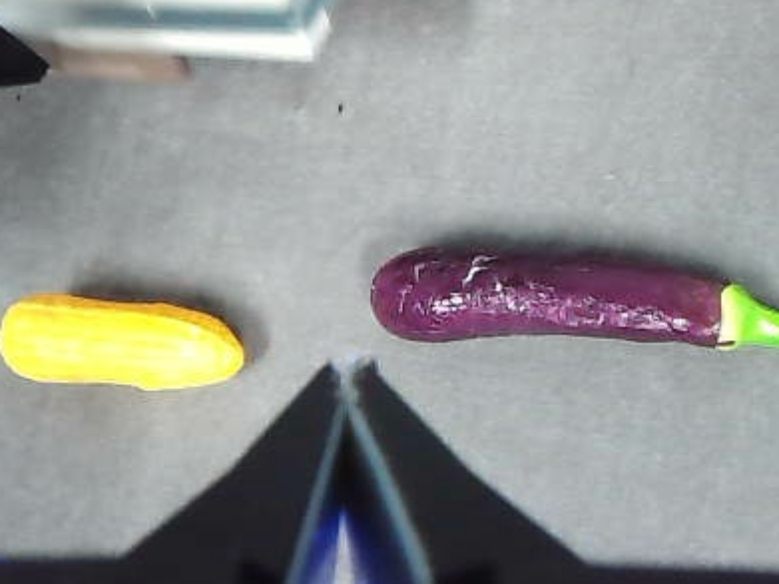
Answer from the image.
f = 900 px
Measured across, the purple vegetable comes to 1 inch.
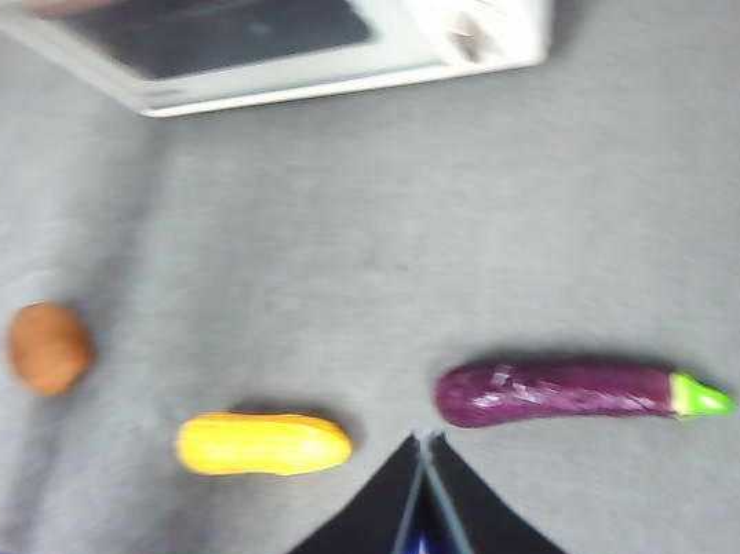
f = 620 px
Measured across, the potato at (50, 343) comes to 3 inches.
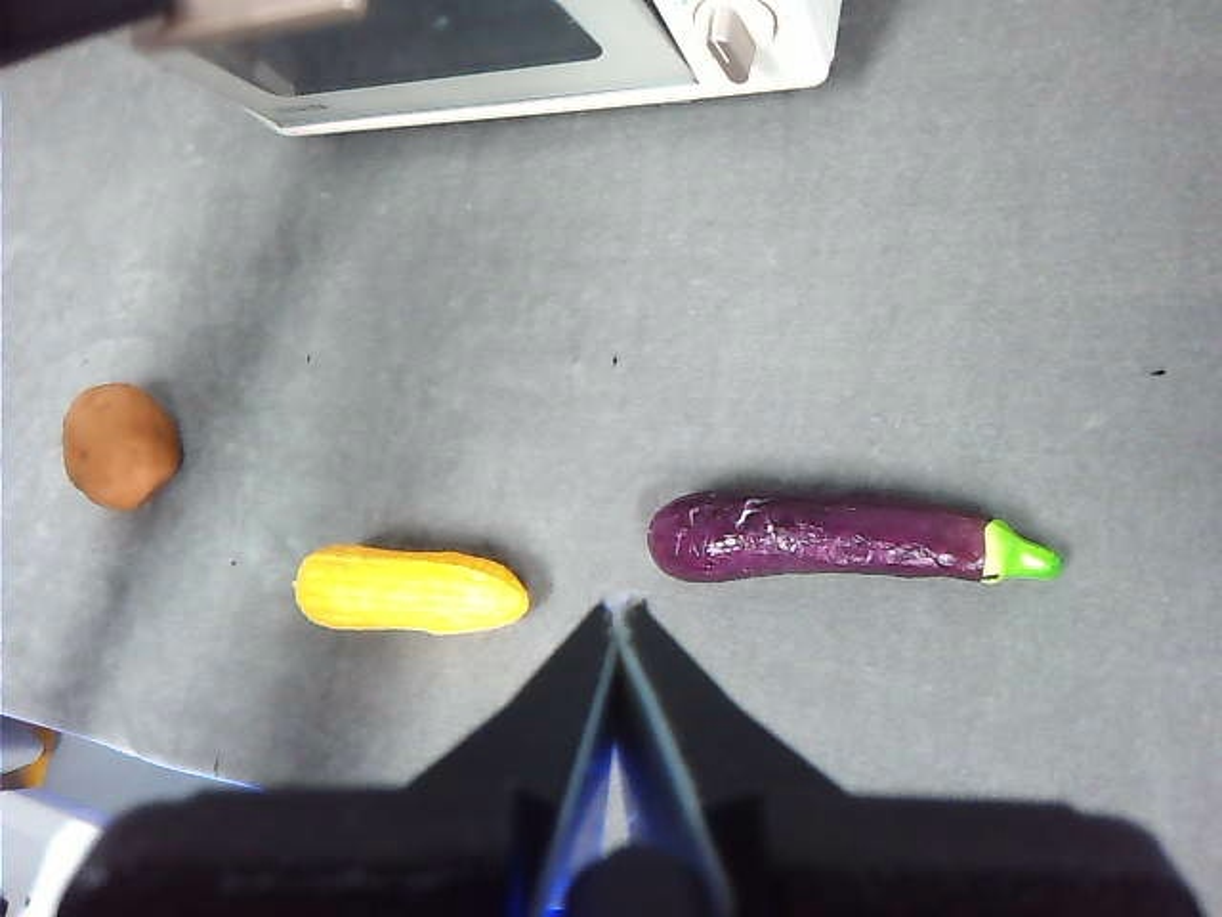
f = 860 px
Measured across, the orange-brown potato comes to 3 inches.
